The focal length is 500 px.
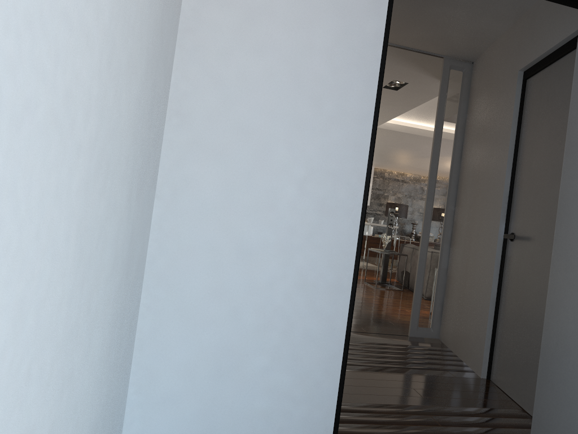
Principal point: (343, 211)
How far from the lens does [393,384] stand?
2949 millimetres

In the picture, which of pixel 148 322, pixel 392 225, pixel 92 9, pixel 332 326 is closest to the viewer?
pixel 92 9

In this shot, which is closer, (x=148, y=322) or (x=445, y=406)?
(x=148, y=322)

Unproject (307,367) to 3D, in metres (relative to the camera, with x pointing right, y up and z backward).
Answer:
(-0.14, -0.59, -1.91)

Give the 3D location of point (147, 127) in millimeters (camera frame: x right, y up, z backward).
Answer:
(-551, 236, -1397)

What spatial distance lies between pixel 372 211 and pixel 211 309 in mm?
11741

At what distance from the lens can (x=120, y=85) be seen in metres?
0.99

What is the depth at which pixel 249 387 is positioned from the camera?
1.85 m

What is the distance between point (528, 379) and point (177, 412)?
1930 millimetres

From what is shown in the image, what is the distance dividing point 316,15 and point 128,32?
1.04m

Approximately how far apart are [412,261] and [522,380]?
15.7ft

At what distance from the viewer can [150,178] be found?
5.22ft

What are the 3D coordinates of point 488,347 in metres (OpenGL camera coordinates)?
(0.98, -0.91, -3.34)

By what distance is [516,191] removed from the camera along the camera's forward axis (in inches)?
130

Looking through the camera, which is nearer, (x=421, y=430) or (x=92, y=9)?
(x=92, y=9)

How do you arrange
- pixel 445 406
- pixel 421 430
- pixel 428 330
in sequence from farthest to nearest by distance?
pixel 428 330, pixel 445 406, pixel 421 430

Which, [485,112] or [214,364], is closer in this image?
[214,364]

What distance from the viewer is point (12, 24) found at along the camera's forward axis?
49cm

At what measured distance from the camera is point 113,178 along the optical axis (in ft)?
3.42

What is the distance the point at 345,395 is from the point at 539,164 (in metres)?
1.76

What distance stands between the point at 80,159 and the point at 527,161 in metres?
2.89

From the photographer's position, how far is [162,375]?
1.78m

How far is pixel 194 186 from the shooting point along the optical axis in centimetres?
180
